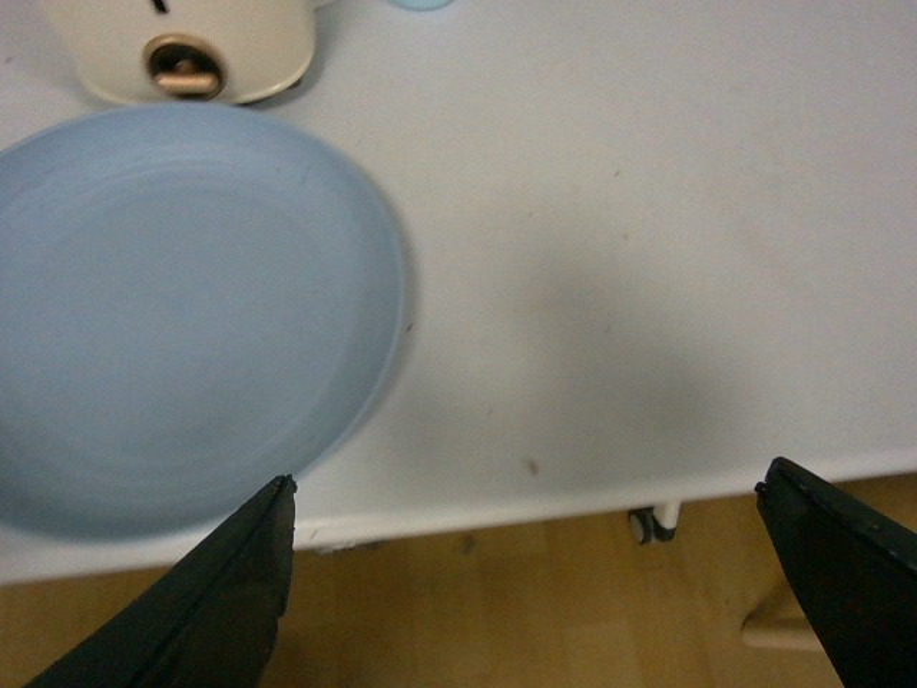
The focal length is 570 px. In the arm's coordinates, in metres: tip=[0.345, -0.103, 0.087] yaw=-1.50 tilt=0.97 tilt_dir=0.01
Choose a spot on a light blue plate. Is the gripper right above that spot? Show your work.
Light blue plate: pixel (202, 271)
Spot straight below the gripper: (407, 606)
Gap right in the picture: about -0.124 m
Gap up in the picture: about 0.134 m
Picture right, in the arm's axes = (cos(yaw), sin(yaw)) = (cos(-1.50), sin(-1.50)) = (0.071, -0.997)
Picture up, in the arm's axes = (-sin(yaw), cos(yaw)) = (0.997, 0.071)
Move = gap right * picture right + gap up * picture up = -0.124 * (0.071, -0.997) + 0.134 * (0.997, 0.071) = (0.125, 0.133) m
New position = tip + move = (0.345, -0.103) + (0.125, 0.133) = (0.470, 0.030) m
Distance to move = sqrt(0.125^2 + 0.133^2) = 0.183 m
Lined up (within 0.02 m)? 0.183 >= 0.02, so no
